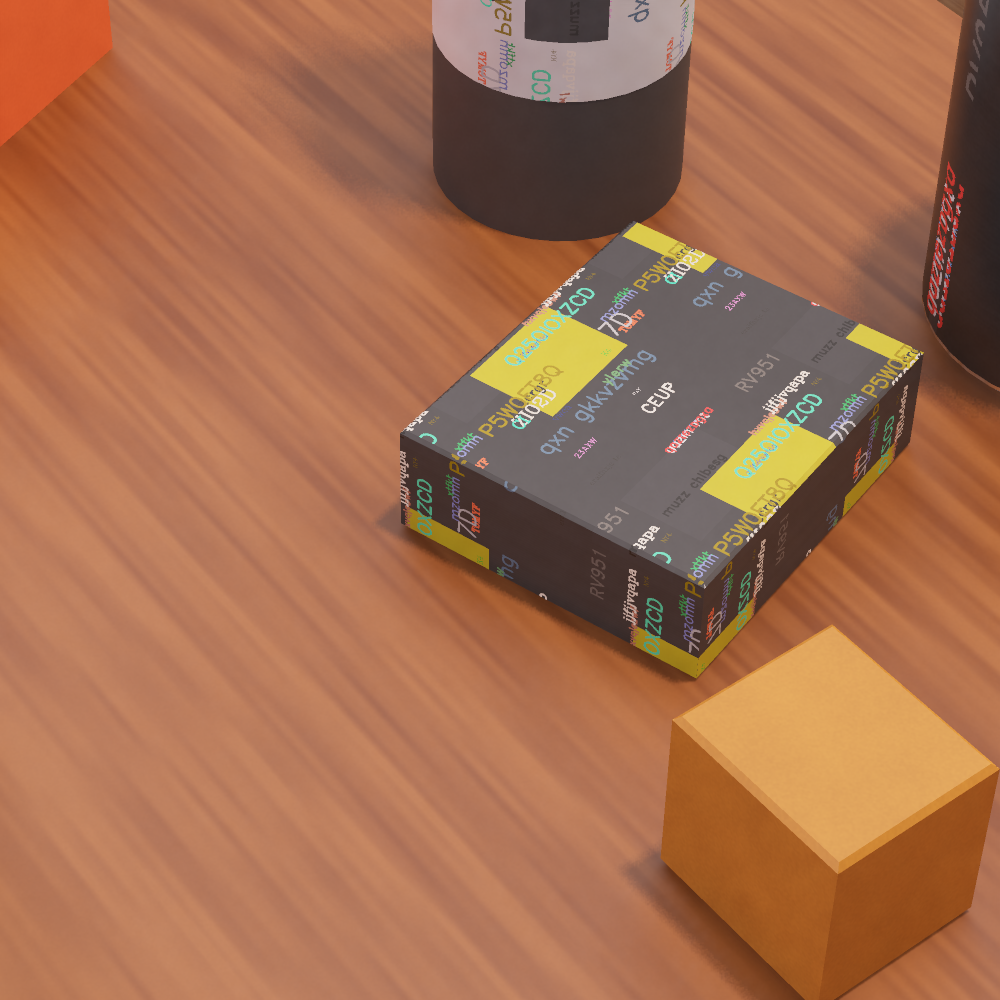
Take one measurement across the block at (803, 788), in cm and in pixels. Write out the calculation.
True size ~ 6.2 cm
Endpoints: (710, 697), (943, 925)
Size in the image = sqrt((943 - 710)**2 + (925 - 697)**2) = 326 px
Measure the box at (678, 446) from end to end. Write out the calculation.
True size ~ 8.0 cm
Endpoints: (493, 349), (832, 527)
Size in the image = sqrt((832 - 493)**2 + (527 - 349)**2) = 383 px
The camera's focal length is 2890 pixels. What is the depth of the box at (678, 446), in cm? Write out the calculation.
Distance = focal length * true size / size in the image = 2890 * 8.0 / 383 = 60.4 cm
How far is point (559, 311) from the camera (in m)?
0.613
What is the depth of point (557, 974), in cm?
52.4
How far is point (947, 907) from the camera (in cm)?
52.7
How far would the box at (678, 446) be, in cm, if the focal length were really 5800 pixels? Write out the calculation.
Distance = focal length * true size / size in the image = 5800 * 8.0 / 383 = 121.1 cm
